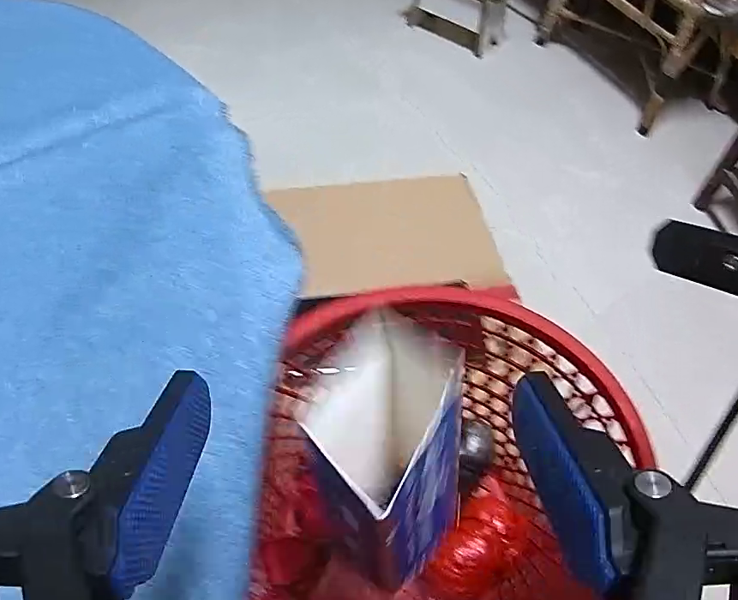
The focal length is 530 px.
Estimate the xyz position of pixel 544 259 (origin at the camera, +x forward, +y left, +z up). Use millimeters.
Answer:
(1073, -373, 81)

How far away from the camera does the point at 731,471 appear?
82.7 centimetres

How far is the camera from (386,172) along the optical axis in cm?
116.7

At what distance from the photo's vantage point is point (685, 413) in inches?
35.24

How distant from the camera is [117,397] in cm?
19.4

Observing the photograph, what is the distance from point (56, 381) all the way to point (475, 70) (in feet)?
4.953

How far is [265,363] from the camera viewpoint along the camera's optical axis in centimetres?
22.3

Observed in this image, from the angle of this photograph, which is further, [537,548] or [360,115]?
[360,115]

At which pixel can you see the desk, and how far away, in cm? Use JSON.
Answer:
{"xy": [16, 256], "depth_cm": 22.4}

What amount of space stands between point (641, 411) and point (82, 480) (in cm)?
101.4

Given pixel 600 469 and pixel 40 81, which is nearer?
pixel 600 469

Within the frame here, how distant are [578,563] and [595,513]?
11 millimetres

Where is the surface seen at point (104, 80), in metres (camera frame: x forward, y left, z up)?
(0.309, 0.184, 0.149)

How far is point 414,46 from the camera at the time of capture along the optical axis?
58.48 inches

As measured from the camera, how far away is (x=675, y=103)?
1.504 m

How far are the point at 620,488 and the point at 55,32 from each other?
1.582 ft

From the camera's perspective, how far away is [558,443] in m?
0.090

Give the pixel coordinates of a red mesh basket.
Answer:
(565, 342)

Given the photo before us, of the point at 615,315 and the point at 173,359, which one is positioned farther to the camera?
the point at 615,315
